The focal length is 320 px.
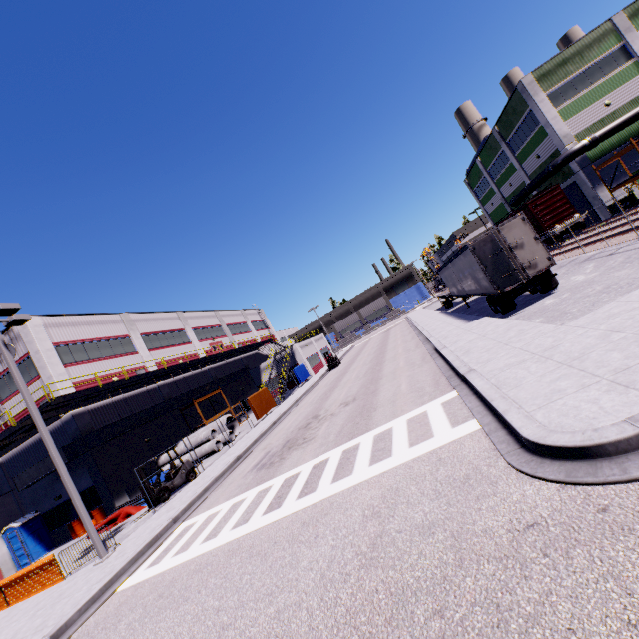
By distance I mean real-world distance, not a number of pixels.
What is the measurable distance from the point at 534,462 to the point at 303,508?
4964 millimetres

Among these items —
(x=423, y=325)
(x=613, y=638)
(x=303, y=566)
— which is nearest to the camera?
(x=613, y=638)

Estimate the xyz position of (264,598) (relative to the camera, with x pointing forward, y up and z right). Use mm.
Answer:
(5027, -4391, -872)

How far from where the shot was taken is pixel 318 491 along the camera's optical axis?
25.3 feet

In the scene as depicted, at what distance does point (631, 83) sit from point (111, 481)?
52058 millimetres

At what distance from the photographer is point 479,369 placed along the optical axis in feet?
28.9

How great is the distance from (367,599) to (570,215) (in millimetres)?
36071

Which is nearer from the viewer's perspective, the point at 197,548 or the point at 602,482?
the point at 602,482

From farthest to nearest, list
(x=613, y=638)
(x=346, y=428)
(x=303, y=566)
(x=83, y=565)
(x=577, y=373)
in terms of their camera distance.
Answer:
(x=83, y=565), (x=346, y=428), (x=577, y=373), (x=303, y=566), (x=613, y=638)

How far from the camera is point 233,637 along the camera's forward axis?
4.58m

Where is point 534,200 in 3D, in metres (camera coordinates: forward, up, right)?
(29.72, 11.10, 20.01)

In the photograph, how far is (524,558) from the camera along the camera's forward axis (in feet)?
11.0

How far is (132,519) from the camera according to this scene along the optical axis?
16.7 meters

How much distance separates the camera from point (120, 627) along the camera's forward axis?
21.9ft

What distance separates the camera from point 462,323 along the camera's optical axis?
17.3 meters

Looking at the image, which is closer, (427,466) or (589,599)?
(589,599)

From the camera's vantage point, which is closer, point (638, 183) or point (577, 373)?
point (577, 373)

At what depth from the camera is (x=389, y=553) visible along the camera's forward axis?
446 centimetres

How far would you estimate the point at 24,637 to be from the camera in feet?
27.5

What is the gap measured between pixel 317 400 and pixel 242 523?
44.0 feet

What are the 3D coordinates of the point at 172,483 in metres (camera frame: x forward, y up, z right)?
(16.97, -8.72, -7.82)

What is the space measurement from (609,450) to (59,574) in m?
17.3

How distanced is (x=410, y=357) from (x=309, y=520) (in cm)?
1252
